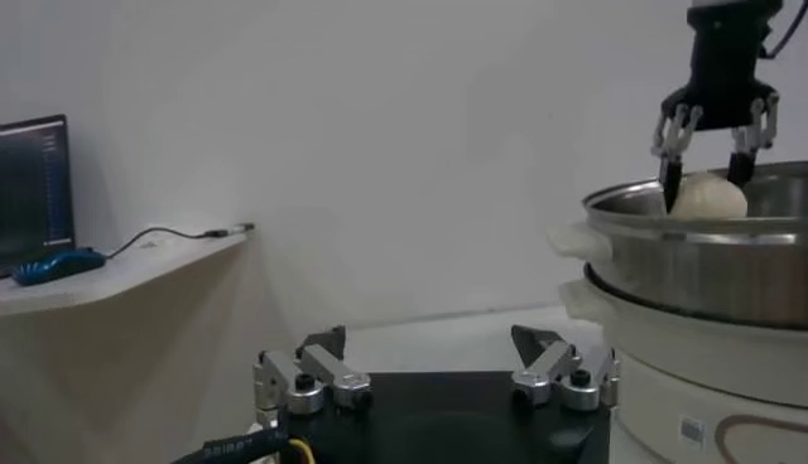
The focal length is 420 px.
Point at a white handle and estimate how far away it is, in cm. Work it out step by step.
Location: (576, 241)
Edge pixels: (549, 242), (610, 242)
Size in the image = 610 − 549 = 61 px
Real size ≈ 5.1 cm
Depth = focal length × real size / size in the image = 420 × 5.1 / 61 = 35.1 cm
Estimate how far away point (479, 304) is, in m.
0.748
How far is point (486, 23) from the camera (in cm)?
66.0
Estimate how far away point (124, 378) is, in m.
0.851
